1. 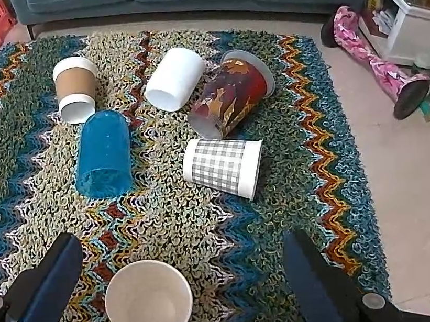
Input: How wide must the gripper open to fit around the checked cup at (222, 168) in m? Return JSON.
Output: {"result_m": 0.056}
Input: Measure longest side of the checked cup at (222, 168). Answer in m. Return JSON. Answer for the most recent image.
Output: {"result_m": 0.084}
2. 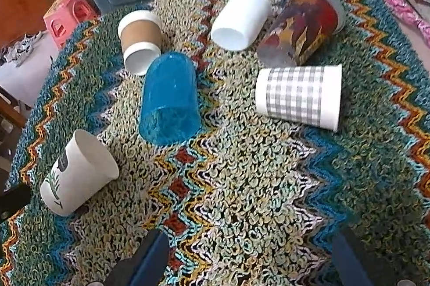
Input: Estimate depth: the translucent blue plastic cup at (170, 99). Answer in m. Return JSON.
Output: {"result_m": 0.248}
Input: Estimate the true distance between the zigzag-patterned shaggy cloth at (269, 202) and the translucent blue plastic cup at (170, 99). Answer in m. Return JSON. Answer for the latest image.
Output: {"result_m": 0.138}
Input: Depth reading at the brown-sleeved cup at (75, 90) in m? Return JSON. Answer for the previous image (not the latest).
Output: {"result_m": 0.420}
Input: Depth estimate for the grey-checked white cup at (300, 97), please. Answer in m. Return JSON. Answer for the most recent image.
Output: {"result_m": 0.243}
